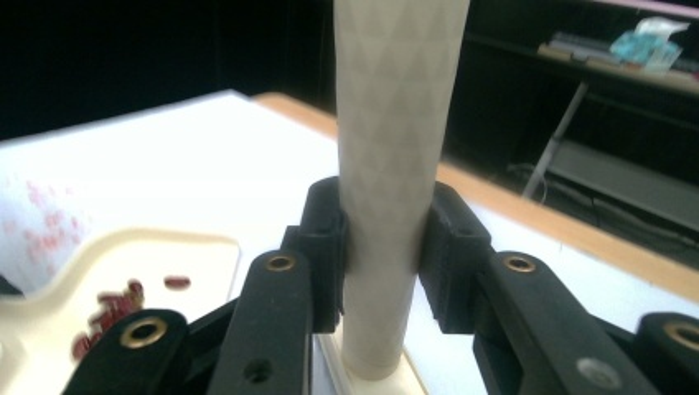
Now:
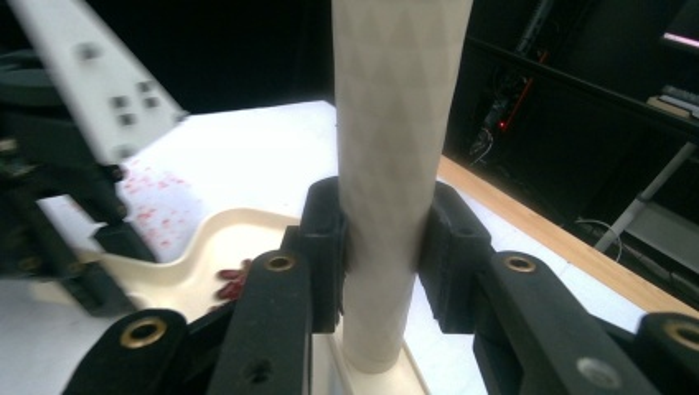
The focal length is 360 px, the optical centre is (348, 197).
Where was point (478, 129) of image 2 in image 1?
hidden
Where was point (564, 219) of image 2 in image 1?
[496, 169]
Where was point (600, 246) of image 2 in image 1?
[530, 187]
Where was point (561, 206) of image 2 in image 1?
[492, 158]
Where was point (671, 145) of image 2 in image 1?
[570, 86]
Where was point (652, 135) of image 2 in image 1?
[554, 80]
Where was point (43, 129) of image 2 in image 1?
out of view
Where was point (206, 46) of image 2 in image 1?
[114, 59]
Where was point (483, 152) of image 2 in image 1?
hidden
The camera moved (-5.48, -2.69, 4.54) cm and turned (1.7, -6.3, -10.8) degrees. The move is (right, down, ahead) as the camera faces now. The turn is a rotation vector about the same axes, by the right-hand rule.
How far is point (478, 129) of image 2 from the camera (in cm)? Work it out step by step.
In image 1: hidden, so can't triangulate
Estimated depth ≈ 180.6 cm
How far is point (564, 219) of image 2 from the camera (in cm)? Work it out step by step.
In image 1: (496, 169)
Lens distortion: small
Without the rotation = (496, 169) rotated by (-1.7, 6.3, 10.8) degrees = (546, 212)
Disparity in x = 546 − 564 = -18 px
Pixels from centre = 546 − 348 = 198 px
Depth = (focal length × move right − pixels from centre × move ahead) ÷ disparity = (360 × (-5.48) − 198 × 4.54) ÷ (-18) = (-1972.8 − 898.92) ÷ (-18) = -2871.72 ÷ (-18) = 159.5 cm
